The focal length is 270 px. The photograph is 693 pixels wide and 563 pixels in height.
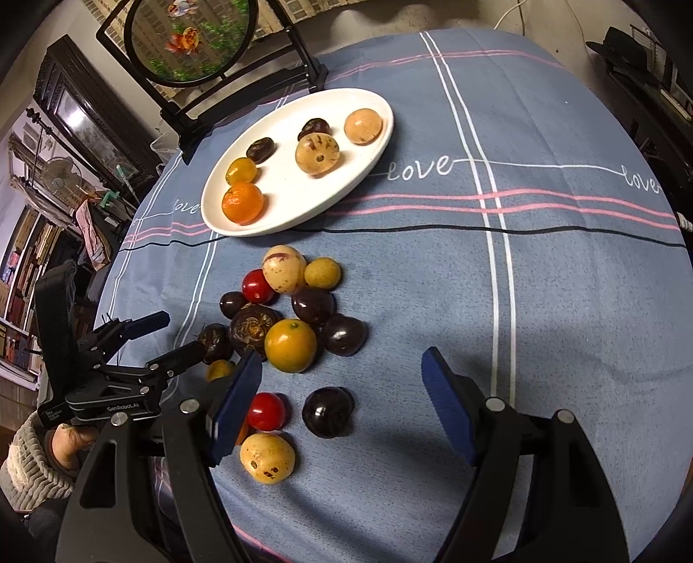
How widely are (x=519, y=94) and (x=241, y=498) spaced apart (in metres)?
0.507

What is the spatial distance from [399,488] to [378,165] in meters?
0.280

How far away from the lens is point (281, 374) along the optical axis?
0.198 meters

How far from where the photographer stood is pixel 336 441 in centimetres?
16.0

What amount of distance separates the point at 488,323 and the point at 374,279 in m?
0.090

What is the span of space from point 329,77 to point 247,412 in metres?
0.543

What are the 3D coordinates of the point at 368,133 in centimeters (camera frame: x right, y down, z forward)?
(2.7, -15.8, 24.9)

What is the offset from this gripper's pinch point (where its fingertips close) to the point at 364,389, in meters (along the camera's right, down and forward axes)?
(0.013, 0.036, 0.040)

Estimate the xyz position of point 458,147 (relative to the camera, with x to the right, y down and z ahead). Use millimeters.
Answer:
(110, -130, 214)

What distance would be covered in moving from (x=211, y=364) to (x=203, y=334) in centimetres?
2.9

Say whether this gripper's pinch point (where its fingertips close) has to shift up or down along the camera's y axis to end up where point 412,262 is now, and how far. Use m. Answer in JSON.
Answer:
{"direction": "up", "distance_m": 0.052}

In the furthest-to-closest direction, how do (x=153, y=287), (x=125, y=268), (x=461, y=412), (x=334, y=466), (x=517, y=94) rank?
(x=125, y=268) → (x=153, y=287) → (x=517, y=94) → (x=334, y=466) → (x=461, y=412)

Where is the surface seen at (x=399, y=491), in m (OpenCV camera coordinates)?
(0.036, 0.136, 0.131)

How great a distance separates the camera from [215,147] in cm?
44.1

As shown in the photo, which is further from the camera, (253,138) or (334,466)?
(253,138)

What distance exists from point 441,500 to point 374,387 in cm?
9.4

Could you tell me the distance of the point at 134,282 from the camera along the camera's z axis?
1.187 feet

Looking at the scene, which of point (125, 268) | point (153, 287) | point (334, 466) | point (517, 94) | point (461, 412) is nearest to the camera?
point (461, 412)

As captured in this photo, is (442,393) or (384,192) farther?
(384,192)

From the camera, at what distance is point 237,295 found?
226 millimetres

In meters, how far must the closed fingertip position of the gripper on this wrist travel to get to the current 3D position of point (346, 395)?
0.051

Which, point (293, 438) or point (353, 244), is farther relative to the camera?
point (353, 244)

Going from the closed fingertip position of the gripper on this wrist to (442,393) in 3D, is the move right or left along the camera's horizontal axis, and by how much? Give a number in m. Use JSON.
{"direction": "right", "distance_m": 0.036}

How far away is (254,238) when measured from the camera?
0.905 ft

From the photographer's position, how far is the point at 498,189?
18.1 cm

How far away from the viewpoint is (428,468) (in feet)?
0.430

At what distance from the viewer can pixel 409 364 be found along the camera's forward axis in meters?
0.166
